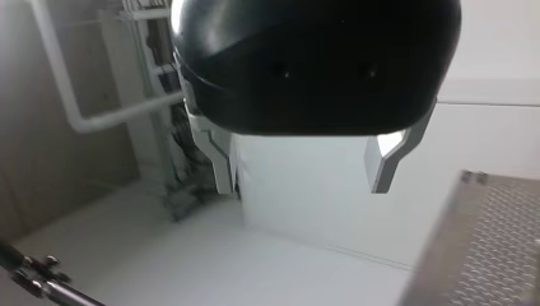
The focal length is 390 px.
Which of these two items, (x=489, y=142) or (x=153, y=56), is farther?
(x=153, y=56)

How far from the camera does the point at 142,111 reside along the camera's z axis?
169.6 cm

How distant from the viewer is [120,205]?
235.6cm

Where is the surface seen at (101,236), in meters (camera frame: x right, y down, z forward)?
(-0.911, 0.376, 2.045)

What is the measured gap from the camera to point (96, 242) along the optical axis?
78.20 inches

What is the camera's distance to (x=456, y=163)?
50.82 inches

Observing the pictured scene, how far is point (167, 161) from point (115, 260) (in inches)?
21.57

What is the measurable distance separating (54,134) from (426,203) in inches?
79.12

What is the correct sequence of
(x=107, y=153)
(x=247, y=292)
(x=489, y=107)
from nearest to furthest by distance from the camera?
(x=489, y=107)
(x=247, y=292)
(x=107, y=153)

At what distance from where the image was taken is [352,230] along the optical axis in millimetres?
1629

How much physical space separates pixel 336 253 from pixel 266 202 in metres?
0.397

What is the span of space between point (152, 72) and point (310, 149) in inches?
34.77

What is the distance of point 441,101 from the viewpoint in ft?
4.099

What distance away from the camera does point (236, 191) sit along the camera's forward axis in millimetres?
2225

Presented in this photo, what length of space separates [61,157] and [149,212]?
61.9 cm

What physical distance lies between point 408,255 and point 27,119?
2.027 meters

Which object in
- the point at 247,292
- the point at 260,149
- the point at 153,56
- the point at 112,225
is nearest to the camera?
the point at 247,292

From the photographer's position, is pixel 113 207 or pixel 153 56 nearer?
pixel 153 56

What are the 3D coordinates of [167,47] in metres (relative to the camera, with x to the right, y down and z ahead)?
(-0.524, -0.575, 1.903)

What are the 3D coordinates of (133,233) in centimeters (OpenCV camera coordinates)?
(-73.9, 36.0, 202.9)

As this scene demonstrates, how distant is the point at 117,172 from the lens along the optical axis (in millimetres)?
2616

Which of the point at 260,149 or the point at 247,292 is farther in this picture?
the point at 260,149

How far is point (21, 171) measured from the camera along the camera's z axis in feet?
6.876
